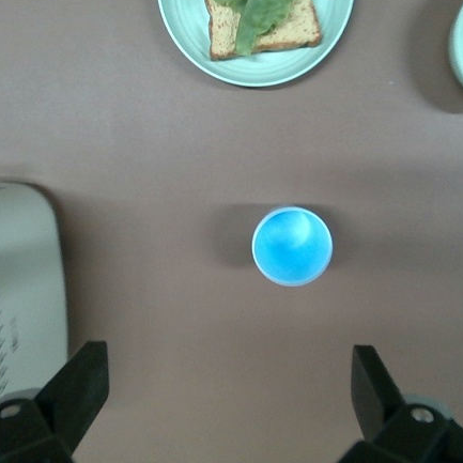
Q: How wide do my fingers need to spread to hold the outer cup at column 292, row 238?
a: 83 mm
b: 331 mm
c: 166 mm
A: a
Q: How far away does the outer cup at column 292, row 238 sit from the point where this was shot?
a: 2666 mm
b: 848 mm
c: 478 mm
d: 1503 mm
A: c
